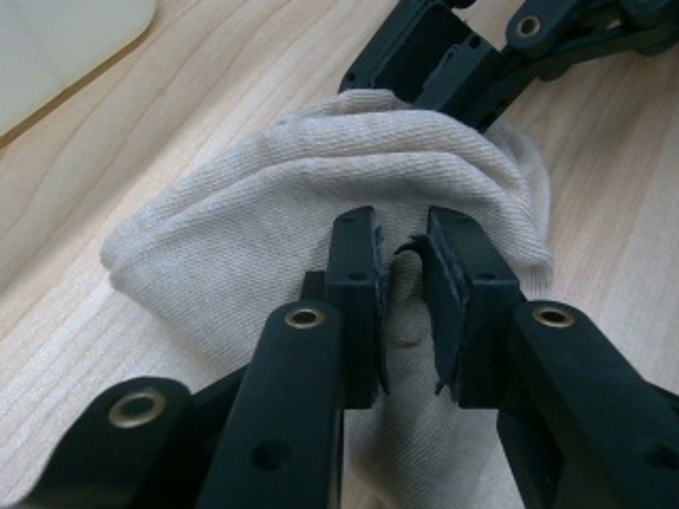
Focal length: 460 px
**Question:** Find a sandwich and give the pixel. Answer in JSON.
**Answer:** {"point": null}

**Question:** Check whether the distance from the camera to pixel column 406, row 223 exceeds 20 cm. Answer in JSON.
**Answer:** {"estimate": false}

**Question:** The sock near column 268, row 213 vs pixel column 160, row 56, which is nearer the lens? Answer in JSON.
**Answer:** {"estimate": "sock near column 268, row 213"}

**Question:** Guess how far pixel column 406, row 60 is from the lens. Report lengths in cm. Answer in JSON.
**Answer:** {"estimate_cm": 12.3}

